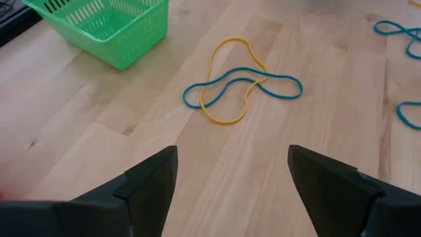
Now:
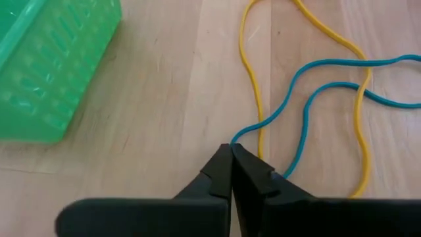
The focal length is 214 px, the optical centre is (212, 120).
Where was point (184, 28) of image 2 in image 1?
[187, 47]
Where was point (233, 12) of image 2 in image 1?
[212, 46]
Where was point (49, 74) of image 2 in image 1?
[127, 43]
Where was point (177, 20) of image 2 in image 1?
[185, 44]
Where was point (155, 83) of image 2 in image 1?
[164, 64]
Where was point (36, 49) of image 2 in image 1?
[127, 34]
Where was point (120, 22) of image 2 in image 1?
[161, 39]
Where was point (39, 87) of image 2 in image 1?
[122, 46]
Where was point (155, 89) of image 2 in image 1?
[163, 66]
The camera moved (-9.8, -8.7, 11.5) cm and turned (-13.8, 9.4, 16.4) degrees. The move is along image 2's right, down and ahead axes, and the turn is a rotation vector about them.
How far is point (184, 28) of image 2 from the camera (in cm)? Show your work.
Match in image 1: (187, 47)
Lens distortion: small
Corrected for the turn = (187, 47) rotated by (13.8, -9.4, -16.4) degrees = (114, -4)
Parallax in x = 114 - 184 = -70 px
Pixels from centre = 114 - 212 = -98 px
Depth = (focal length · move right - pixels from centre · move ahead) / parallax = (214 · (-9.8) - (-98) · 11.5) / (-70) = (-2097.2 - (-1127)) / (-70) = -970.2 / (-70) = 13.9 cm
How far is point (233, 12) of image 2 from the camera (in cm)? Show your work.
Match in image 1: (212, 46)
Lens distortion: small
Corrected for the turn = (212, 46) rotated by (13.8, -9.4, -16.4) degrees = (142, -11)
Parallax in x = 142 - 233 = -91 px
Pixels from centre = 142 - 212 = -70 px
Depth = (focal length · move right - pixels from centre · move ahead) / parallax = (214 · (-9.8) - (-70) · 11.5) / (-91) = (-2097.2 - (-805)) / (-91) = -1292.2 / (-91) = 14.2 cm
